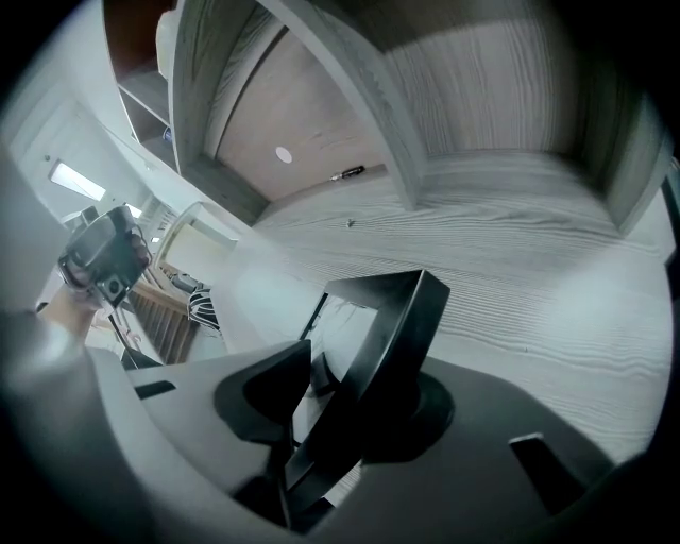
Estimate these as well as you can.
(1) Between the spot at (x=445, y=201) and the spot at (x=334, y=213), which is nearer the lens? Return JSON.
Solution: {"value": "spot at (x=445, y=201)"}
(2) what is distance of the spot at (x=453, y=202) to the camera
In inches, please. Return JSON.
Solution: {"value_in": 6.0}
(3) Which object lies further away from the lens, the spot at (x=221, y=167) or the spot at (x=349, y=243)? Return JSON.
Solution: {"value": "spot at (x=221, y=167)"}
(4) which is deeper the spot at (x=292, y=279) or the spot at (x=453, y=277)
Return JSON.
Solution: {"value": "spot at (x=292, y=279)"}
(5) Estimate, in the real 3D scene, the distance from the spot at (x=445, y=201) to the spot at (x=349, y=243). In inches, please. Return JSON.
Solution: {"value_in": 5.2}
